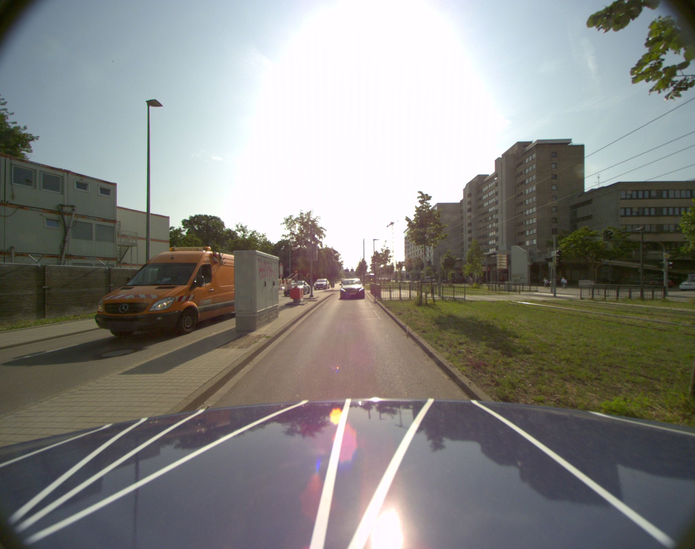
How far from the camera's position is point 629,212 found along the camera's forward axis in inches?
1980

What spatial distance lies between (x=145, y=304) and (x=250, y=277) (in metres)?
2.59

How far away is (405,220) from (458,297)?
9.60 m

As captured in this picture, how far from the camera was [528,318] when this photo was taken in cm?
912

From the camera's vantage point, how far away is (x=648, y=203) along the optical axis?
49987 millimetres

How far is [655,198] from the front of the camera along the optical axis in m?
50.2

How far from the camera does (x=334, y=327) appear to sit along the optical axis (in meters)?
7.93

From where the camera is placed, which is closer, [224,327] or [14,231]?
[224,327]

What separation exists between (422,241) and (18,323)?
15727 millimetres

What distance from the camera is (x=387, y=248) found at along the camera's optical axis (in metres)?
32.6

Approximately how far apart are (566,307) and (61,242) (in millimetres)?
30128

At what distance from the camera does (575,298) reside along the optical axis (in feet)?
56.7

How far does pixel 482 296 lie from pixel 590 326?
12.1 m

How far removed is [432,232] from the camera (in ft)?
38.9

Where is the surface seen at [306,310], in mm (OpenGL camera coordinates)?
(-1995, -1575, -11587)

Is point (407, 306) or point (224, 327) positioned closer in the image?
point (224, 327)

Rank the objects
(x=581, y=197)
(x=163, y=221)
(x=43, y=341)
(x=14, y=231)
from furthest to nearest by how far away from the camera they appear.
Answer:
(x=581, y=197) → (x=163, y=221) → (x=14, y=231) → (x=43, y=341)

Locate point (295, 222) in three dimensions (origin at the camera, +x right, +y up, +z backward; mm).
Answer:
(-16440, 16746, -74977)

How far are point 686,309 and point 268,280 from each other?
17950mm

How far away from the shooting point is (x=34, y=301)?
29.4 feet

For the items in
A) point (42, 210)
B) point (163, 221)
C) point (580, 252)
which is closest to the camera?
point (42, 210)

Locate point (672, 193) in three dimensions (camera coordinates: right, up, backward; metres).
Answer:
(66.32, 17.18, -50.09)

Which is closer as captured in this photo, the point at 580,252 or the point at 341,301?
the point at 341,301
